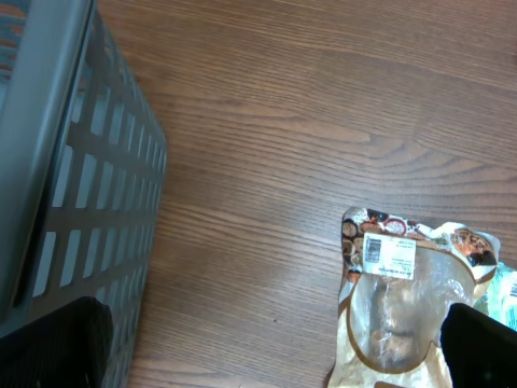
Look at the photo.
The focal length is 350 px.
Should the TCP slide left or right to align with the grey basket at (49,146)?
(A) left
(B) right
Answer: A
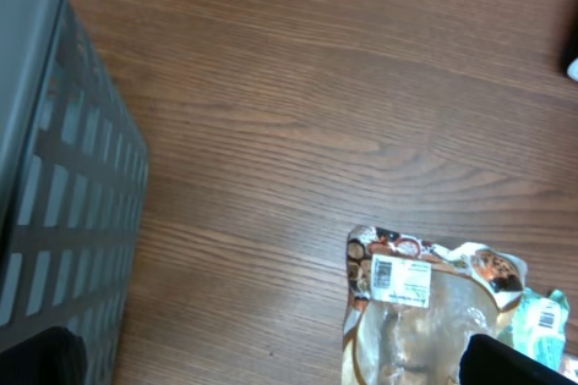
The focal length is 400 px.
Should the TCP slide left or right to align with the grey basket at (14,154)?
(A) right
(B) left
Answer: B
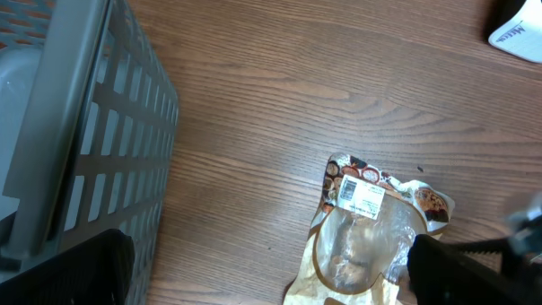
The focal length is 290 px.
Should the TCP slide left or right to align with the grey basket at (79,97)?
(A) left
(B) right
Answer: A
